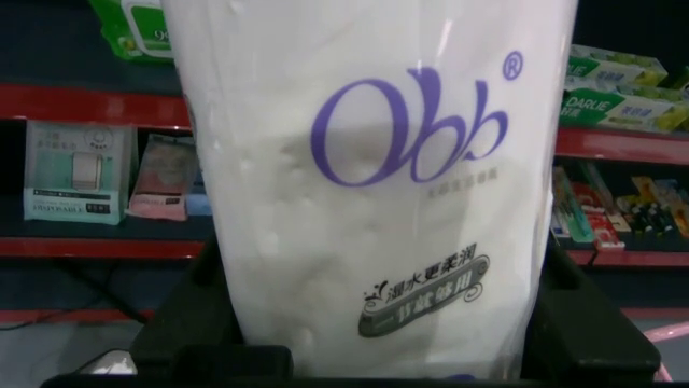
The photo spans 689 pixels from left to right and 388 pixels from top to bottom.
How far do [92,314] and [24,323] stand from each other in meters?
0.216

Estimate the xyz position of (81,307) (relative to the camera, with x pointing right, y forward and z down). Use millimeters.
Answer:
(-721, 987, 317)

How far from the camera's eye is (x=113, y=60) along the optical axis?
0.422 meters

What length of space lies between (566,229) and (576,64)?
0.532 m

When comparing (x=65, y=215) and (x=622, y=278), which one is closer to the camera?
(x=65, y=215)

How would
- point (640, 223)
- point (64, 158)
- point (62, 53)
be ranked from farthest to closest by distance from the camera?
point (640, 223) > point (64, 158) > point (62, 53)

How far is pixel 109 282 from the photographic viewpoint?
3.349 feet

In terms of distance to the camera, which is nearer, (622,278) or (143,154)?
(143,154)

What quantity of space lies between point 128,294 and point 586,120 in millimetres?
1159

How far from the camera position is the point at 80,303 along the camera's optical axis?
99.0cm

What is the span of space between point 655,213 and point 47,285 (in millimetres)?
1747

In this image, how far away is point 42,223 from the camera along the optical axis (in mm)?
718

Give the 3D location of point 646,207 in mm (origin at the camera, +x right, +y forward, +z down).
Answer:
(897, 1037, 41)

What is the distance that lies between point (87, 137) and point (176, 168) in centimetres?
16.9

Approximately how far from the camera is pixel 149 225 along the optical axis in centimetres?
74.1

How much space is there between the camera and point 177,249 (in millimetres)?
749

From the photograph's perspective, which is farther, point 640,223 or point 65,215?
point 640,223

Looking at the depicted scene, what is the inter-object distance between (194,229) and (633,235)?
1139 millimetres

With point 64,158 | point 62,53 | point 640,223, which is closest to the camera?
point 62,53

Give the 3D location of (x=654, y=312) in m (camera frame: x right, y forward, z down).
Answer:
(1.045, 1.181, 0.395)

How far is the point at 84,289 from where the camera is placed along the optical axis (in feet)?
3.281

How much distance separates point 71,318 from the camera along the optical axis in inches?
39.95

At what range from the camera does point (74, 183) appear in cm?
70.7
